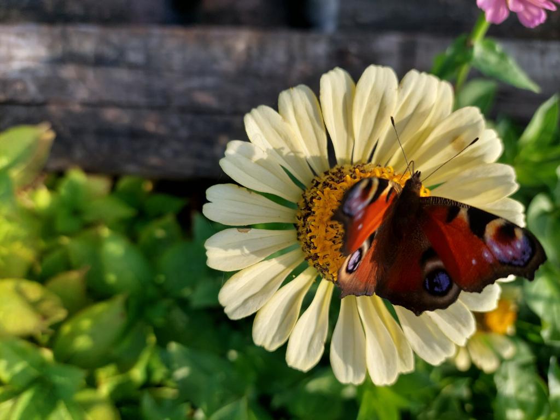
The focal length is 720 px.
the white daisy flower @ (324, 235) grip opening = 6.7 cm.
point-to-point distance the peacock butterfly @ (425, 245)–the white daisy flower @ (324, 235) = 2.3 cm.
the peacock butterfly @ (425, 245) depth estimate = 14.8 cm.
